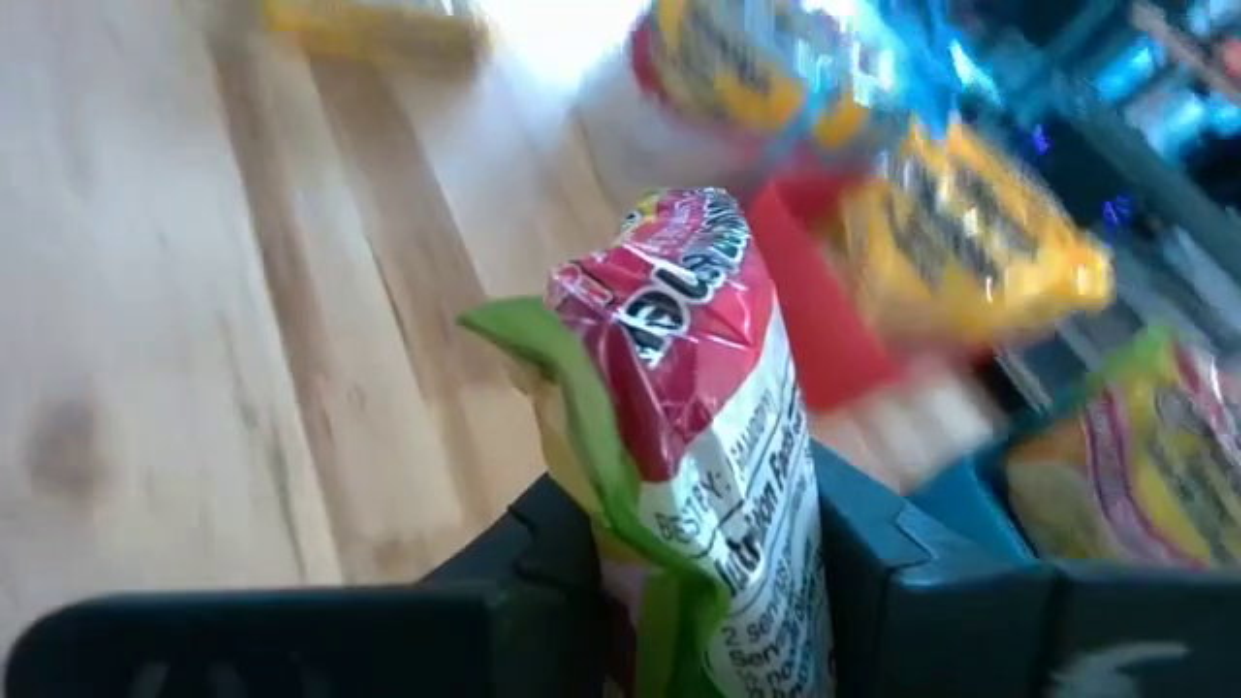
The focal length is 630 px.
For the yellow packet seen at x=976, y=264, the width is 11.5 cm.
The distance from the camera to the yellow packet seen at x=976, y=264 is 32.8 cm.
